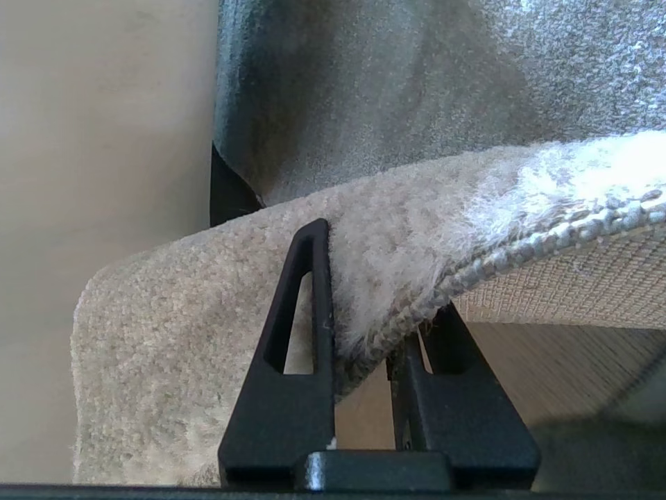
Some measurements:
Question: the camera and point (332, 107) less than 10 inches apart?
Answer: no

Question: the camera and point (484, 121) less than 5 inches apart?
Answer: no

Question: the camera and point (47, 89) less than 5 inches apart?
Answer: no

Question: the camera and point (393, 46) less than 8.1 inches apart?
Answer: no

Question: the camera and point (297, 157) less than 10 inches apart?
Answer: no

